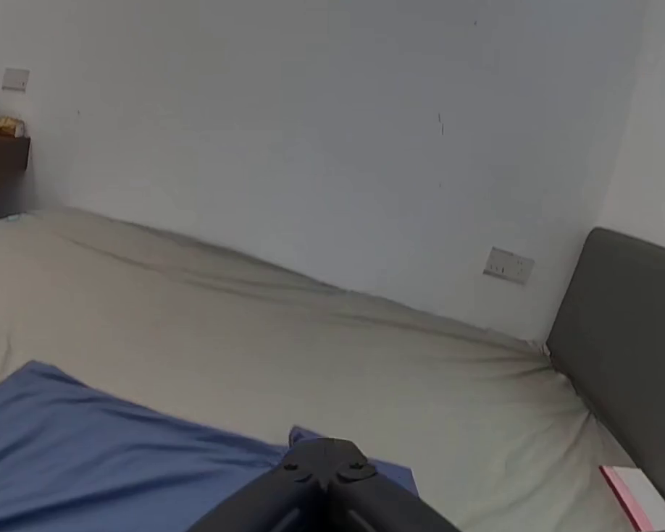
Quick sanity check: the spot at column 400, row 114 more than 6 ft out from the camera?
No
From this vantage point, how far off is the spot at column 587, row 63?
Around 3.9 ft
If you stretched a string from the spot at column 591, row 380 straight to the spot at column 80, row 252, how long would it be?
Around 5.2 ft
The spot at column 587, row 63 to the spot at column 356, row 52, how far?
Around 2.8 ft
